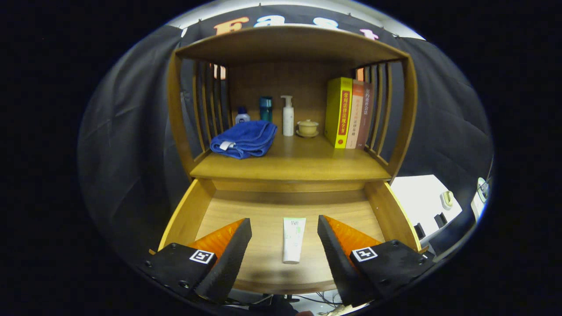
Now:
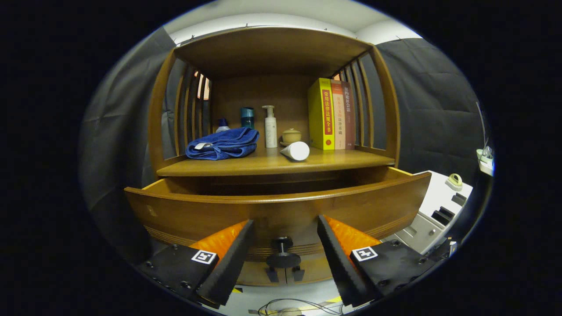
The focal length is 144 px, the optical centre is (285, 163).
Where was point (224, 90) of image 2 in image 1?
[241, 76]
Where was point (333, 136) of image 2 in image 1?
[345, 136]
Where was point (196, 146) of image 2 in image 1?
[220, 146]
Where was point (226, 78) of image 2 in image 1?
[242, 64]
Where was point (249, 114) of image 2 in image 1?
[268, 104]
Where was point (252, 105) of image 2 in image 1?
[270, 94]
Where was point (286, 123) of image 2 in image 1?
[303, 112]
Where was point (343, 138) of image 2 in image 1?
[355, 139]
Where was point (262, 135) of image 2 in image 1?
[280, 125]
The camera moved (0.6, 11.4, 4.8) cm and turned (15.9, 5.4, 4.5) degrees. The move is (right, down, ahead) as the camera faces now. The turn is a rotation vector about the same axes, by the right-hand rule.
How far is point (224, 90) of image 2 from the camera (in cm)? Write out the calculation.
Match in image 1: (241, 76)
Lens distortion: too large to triangulate
Depth by eye ≈ 53.1 cm
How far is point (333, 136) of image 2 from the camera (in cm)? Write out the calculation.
Match in image 1: (345, 136)
Lens distortion: too large to triangulate
Depth by eye ≈ 45.2 cm
